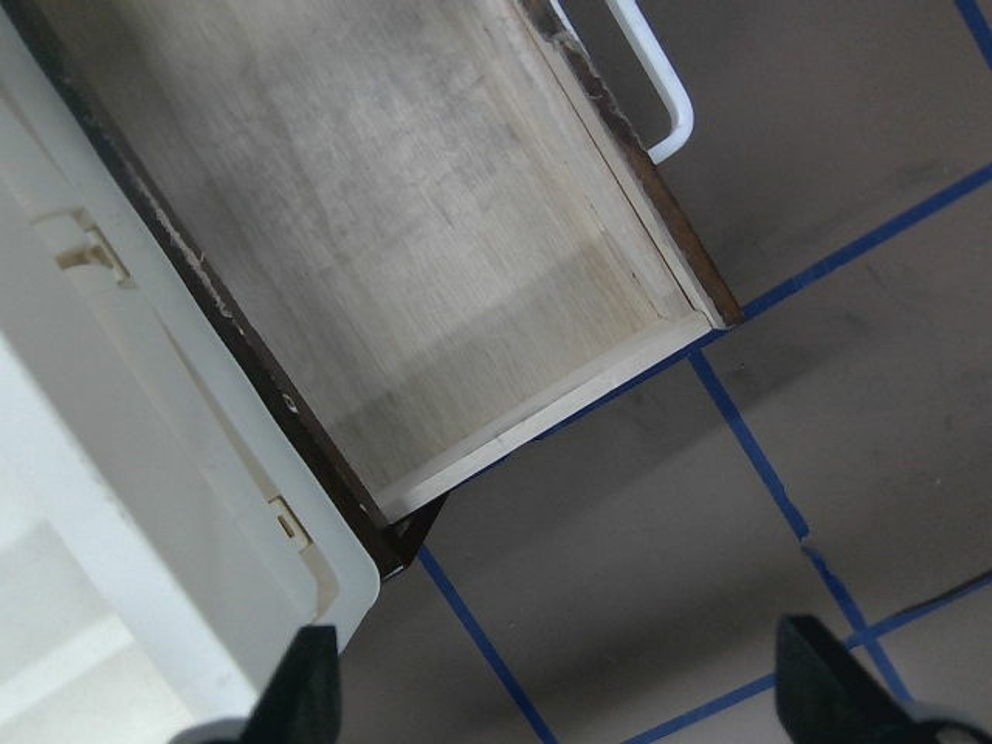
lateral correction for the drawer at x=405, y=200 (mm) ... 62 to the left
wrist image vertical delta from the gripper's centerline to the drawer at x=405, y=200 (mm) ... 125 up
remaining TCP advance to the drawer at x=405, y=200 (mm) ... 224
